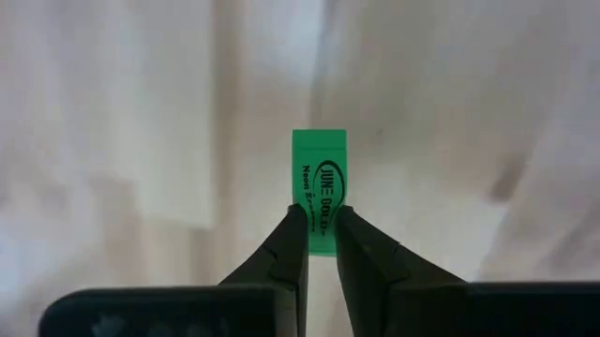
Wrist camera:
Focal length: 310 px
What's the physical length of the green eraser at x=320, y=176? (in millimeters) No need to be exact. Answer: 42 millimeters
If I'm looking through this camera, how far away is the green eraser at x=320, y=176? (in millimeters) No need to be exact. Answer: 98 millimeters
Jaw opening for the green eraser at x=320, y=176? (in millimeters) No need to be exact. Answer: 17 millimeters
